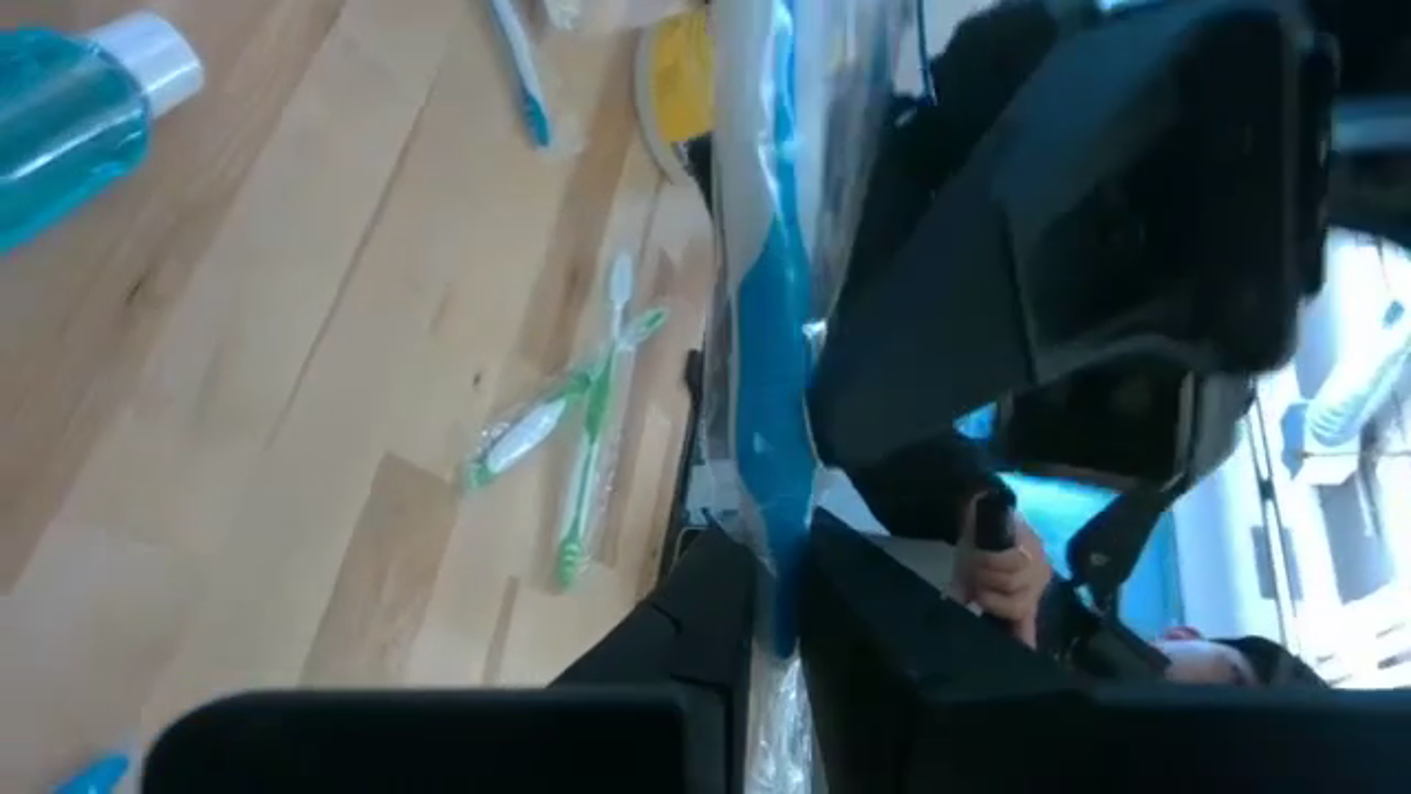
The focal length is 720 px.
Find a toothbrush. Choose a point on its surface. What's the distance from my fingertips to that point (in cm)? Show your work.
Where the fingertips would meet: at (776, 529), depth ≈ 11.0 cm
Toothbrush: at (569, 565), depth ≈ 37.0 cm
Ahead = object depth − fingertip depth = 37.0 − 11.0 = 26.0 cm
Right of the fingertips ≈ -8.3 cm
Down from the fingertips ≈ 6.5 cm
Total distance = √(ahead² + right² + down²) = √(26.0² + (-8.3)² + 6.5²) = 28.1 cm
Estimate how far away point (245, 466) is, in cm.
22.4
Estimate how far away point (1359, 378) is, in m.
2.861
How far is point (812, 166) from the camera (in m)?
0.084
